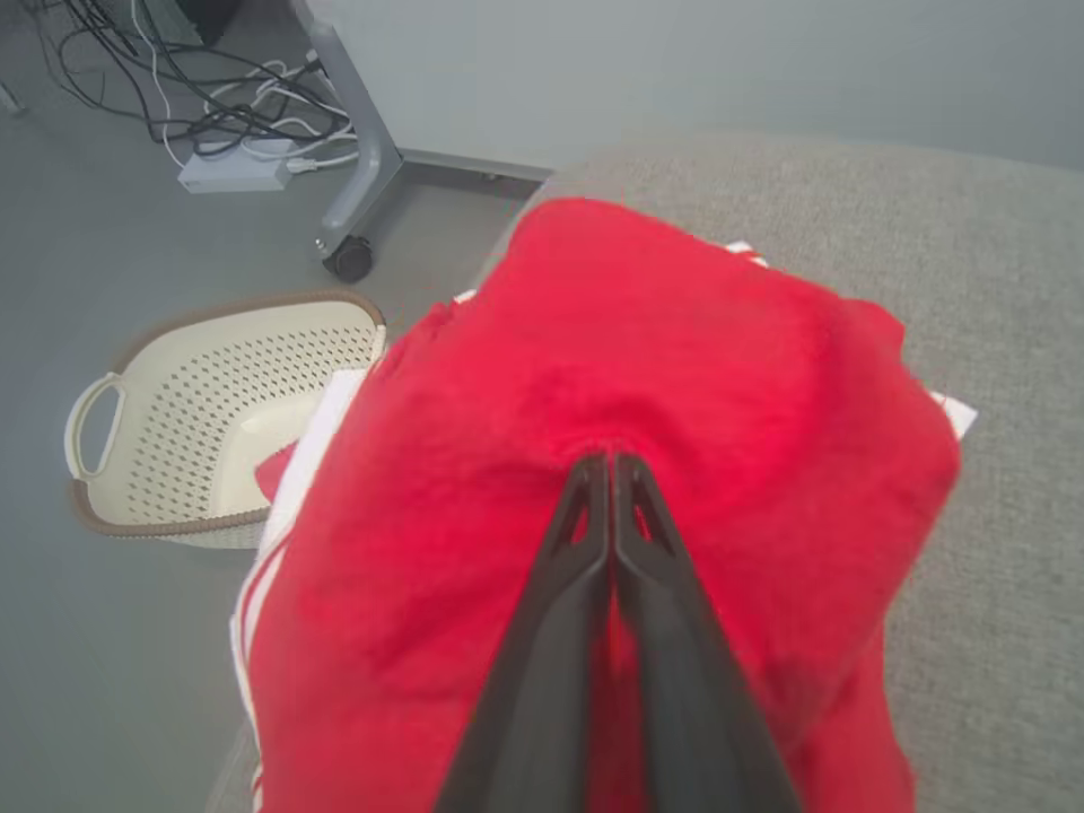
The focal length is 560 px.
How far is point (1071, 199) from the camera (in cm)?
23.3
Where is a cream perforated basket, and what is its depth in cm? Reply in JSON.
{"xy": [203, 418], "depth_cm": 62.9}
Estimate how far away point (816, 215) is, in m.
0.243
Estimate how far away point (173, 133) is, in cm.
97.4
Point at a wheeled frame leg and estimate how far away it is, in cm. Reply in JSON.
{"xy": [350, 203], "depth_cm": 73.7}
